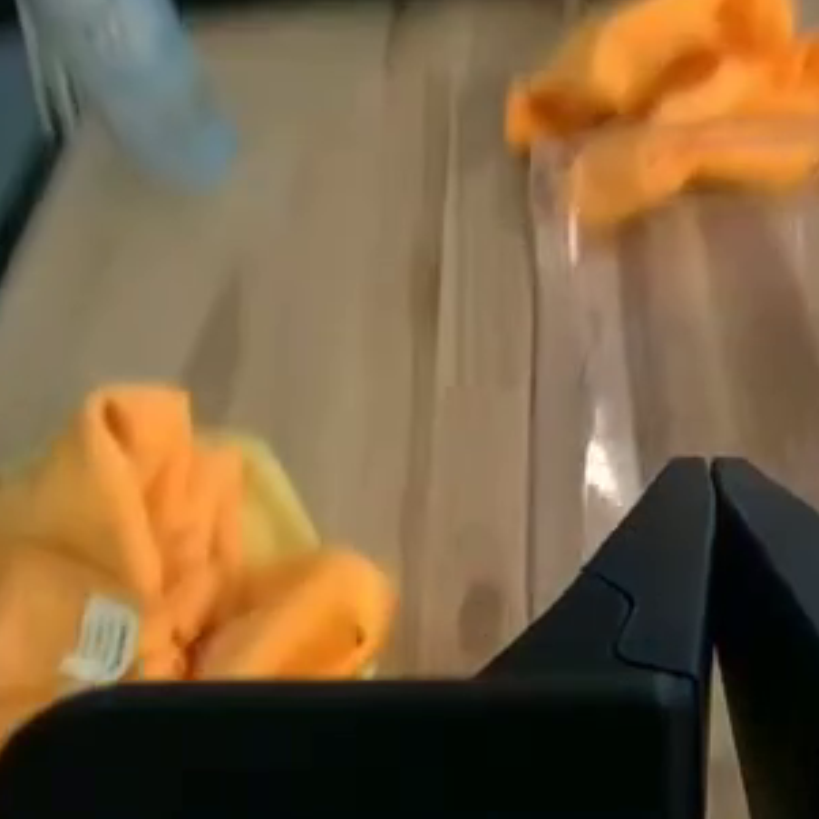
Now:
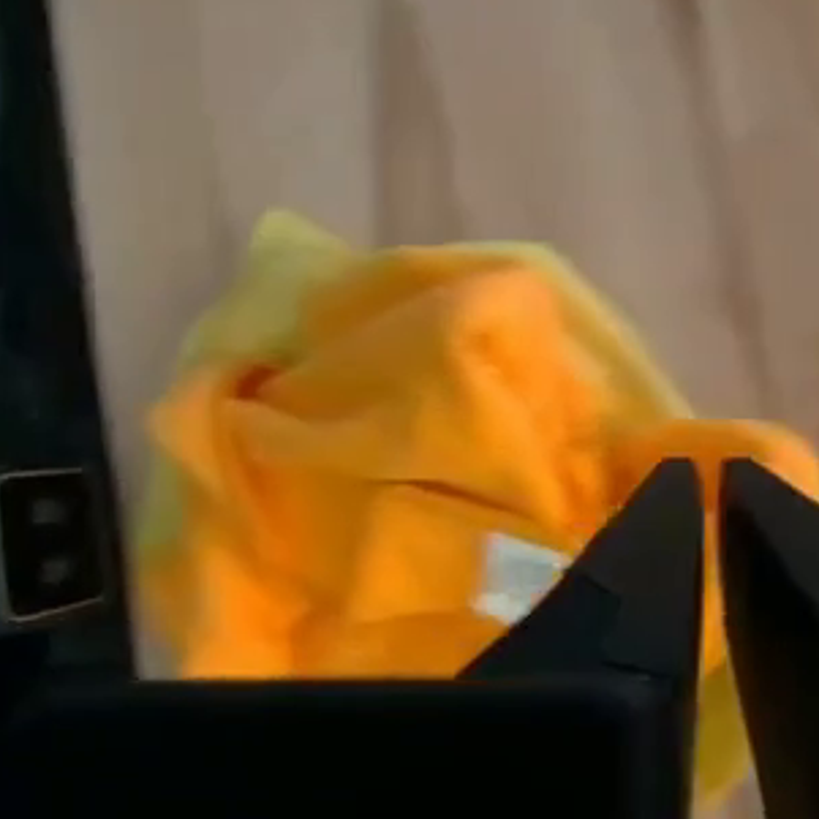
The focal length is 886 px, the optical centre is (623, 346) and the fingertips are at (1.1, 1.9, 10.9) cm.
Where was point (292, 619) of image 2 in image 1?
out of view
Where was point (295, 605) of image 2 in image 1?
out of view
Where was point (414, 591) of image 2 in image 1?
[20, 659]
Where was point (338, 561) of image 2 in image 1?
out of view
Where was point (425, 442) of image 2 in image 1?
[60, 505]
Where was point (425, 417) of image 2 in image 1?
[61, 484]
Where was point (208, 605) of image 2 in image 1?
out of view
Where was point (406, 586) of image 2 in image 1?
[16, 654]
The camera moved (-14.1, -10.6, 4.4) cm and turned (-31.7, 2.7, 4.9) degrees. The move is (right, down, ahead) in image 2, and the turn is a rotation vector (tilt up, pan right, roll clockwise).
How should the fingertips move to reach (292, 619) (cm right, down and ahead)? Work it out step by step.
Same point in image 1: out of view, so can't triangulate
Depth: about 24.7 cm
Right of the camera = (x - centre x) * depth / focal length = (292 - 623) * 24.7 / 886 = -9.2 cm
Down from the camera = (y - centre y) * depth / focal length = (619 - 346) * 24.7 / 886 = 7.6 cm
Offset = (right, down, depth) - fingertips = (-9.2, 7.6, 24.7) - (1.1, 1.9, 10.9) = (-10.3, 5.7, 13.8) cm
Between the fingers? no
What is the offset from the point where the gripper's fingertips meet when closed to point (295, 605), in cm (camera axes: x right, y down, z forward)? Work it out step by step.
Same point in image 1: out of view, so can't triangulate
Depth: about 24.5 cm
Right of the camera = (x - centre x) * depth / focal length = (295 - 623) * 24.5 / 886 = -9.1 cm
Down from the camera = (y - centre y) * depth / focal length = (605 - 346) * 24.5 / 886 = 7.2 cm
Offset = (right, down, depth) - fingertips = (-9.1, 7.2, 24.5) - (1.1, 1.9, 10.9) = (-10.2, 5.3, 13.6) cm
Between the fingers? no
